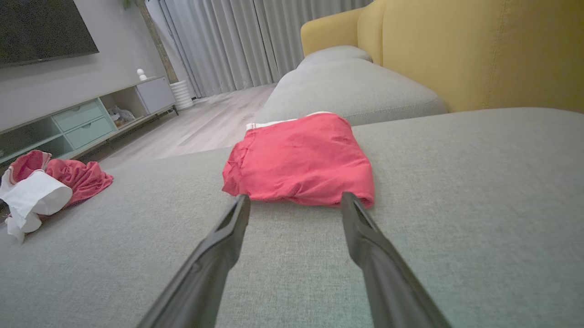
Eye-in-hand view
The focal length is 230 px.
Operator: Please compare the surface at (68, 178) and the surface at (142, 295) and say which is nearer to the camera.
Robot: the surface at (142, 295)
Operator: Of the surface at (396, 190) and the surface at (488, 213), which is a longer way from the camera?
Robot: the surface at (396, 190)
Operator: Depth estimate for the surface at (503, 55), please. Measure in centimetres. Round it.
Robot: approx. 44 centimeters
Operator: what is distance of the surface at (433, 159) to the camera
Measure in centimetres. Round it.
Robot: approx. 26 centimeters
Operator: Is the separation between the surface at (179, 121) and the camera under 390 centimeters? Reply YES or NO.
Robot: YES
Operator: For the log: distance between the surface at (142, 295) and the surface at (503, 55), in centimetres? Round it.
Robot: approx. 71 centimeters
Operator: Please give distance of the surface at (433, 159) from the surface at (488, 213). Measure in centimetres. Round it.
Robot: approx. 9 centimeters
